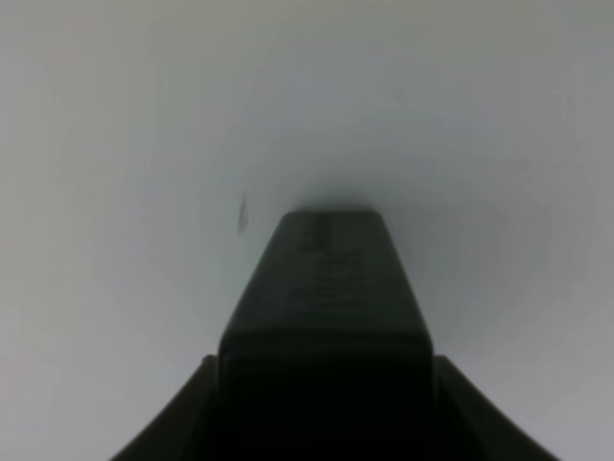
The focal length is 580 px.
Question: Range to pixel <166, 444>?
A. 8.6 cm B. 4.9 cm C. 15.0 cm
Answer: A

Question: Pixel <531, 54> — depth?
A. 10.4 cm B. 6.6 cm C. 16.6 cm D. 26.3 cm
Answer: C

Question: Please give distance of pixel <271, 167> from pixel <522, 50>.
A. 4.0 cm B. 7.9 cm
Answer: B

